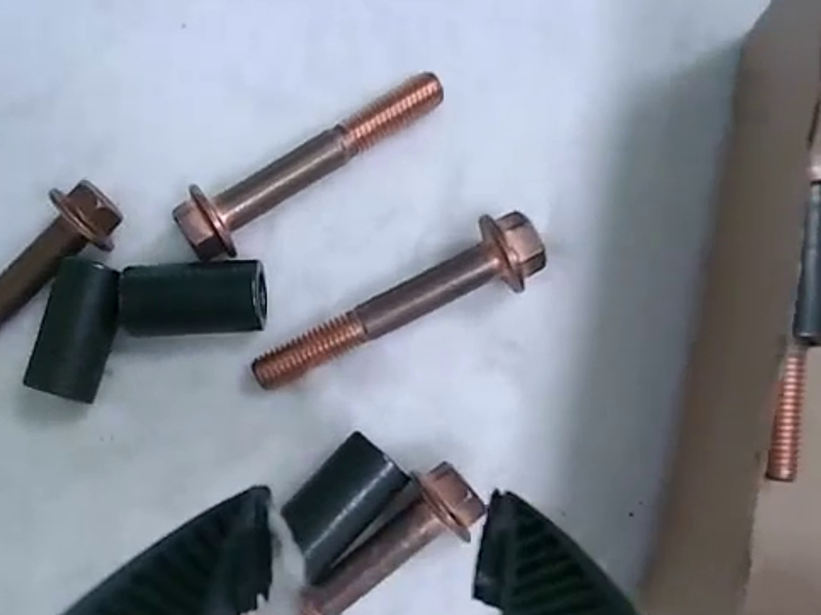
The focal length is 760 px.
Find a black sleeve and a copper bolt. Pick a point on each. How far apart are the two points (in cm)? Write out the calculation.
Black sleeve: pixel (347, 491), depth ~ 17.1 cm
Copper bolt: pixel (361, 564), depth ~ 17.4 cm
Gap across the image ~ 1.7 cm
Depth gap = 17.4 - 17.1 = 0.3 cm
Distance = sqrt(gap across the image**2 + depth gap**2) = sqrt(1.7**2 + 0.3**2) = 1.7 cm
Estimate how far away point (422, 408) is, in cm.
18.4
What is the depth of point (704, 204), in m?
0.180
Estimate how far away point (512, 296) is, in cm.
18.4
